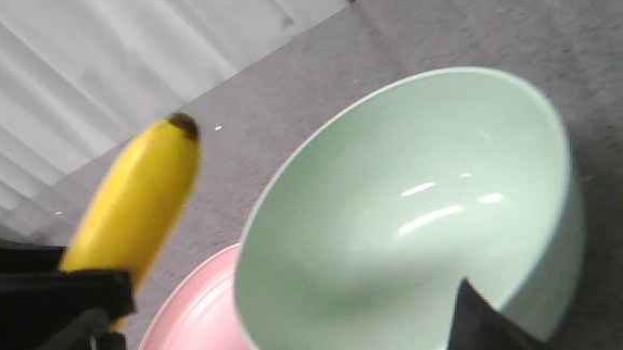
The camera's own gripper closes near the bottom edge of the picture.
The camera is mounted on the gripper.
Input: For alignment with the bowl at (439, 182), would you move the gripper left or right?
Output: right
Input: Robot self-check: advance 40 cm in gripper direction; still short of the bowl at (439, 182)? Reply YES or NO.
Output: NO
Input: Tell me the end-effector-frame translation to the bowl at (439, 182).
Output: right by 10.7 cm / down by 4.5 cm / forward by 24.2 cm
